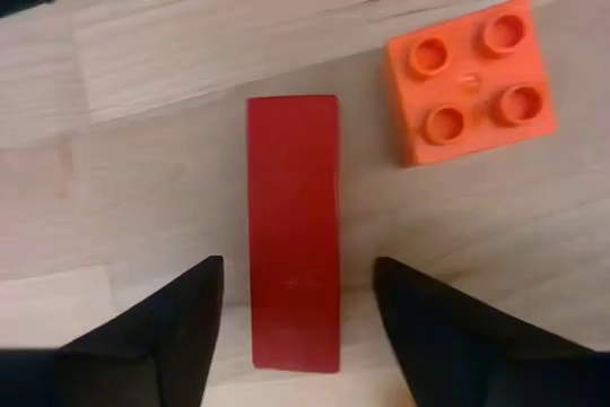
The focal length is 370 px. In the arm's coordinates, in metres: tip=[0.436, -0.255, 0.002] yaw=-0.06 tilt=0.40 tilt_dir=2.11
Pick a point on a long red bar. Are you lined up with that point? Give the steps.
Long red bar: pixel (294, 227)
Going straight down, the gripper lands at: (307, 271)
Offset right in the picture ≈ 0.000 m
Offset up in the picture ≈ 0.014 m
Picture right, in the arm's axes = (cos(yaw), sin(yaw)) = (cos(-0.06), sin(-0.06)) = (0.998, -0.060)
Picture up, in the arm's axes = (-sin(yaw), cos(yaw)) = (0.060, 0.998)
Move = offset right · picture right + offset up · picture up = 0.000 · (0.998, -0.060) + 0.014 · (0.060, 0.998) = (0.001, 0.014) m
Goal = tip + move = (0.436, -0.255) + (0.001, 0.014) = (0.437, -0.241) m
Length of the move = √(0.001² + 0.014²) = 0.014 m
Lined up (within 0.02 m)? 0.014 < 0.02, so yes
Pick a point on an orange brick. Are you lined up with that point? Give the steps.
Orange brick: pixel (469, 79)
Going straight down, the gripper lands at: (307, 271)
Offset right in the picture ≈ 0.040 m
Offset up in the picture ≈ 0.048 m
Picture right, in the arm's axes = (cos(yaw), sin(yaw)) = (cos(-0.06), sin(-0.06)) = (0.998, -0.060)
Picture up, in the arm's axes = (-sin(yaw), cos(yaw)) = (0.060, 0.998)
Move = offset right · picture right + offset up · picture up = 0.040 · (0.998, -0.060) + 0.048 · (0.060, 0.998) = (0.043, 0.046) m
Goal = tip + move = (0.436, -0.255) + (0.043, 0.046) = (0.479, -0.209) m
Length of the move = √(0.043² + 0.046²) = 0.063 m
Lined up (within 0.02 m)? 0.063 ≥ 0.02, so no
